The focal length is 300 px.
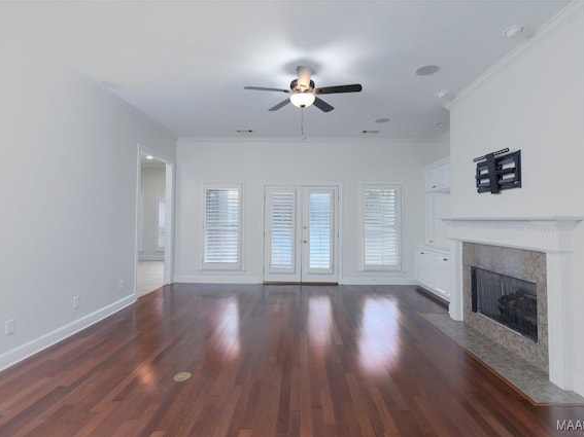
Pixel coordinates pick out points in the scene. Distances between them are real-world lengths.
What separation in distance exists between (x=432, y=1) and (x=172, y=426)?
3.52 m

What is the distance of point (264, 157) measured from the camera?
6.44 meters

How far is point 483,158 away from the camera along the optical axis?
347cm

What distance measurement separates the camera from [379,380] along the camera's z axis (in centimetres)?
250

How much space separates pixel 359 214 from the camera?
6290 millimetres

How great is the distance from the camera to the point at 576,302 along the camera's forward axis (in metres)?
2.35

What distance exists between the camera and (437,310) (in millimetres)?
4504

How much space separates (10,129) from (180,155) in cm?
374

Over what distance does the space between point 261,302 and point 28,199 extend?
3202 mm

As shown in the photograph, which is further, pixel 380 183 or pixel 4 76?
pixel 380 183

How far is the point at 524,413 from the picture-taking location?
2.08 m

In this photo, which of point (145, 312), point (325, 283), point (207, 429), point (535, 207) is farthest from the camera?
point (325, 283)

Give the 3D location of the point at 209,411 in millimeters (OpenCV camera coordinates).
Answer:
(-564, 1326, 2091)

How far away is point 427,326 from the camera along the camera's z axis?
12.5ft

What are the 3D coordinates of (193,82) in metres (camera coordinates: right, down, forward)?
(-1.21, -1.67, 3.75)

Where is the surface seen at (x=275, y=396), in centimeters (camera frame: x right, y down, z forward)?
(-12, 133, 227)

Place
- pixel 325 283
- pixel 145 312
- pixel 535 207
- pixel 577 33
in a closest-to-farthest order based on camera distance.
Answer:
pixel 577 33
pixel 535 207
pixel 145 312
pixel 325 283

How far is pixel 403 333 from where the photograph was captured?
356 centimetres

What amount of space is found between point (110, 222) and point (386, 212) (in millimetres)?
4924

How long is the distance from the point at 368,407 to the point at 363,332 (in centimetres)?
148

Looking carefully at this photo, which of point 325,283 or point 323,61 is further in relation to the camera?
point 325,283

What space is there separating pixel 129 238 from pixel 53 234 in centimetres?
145
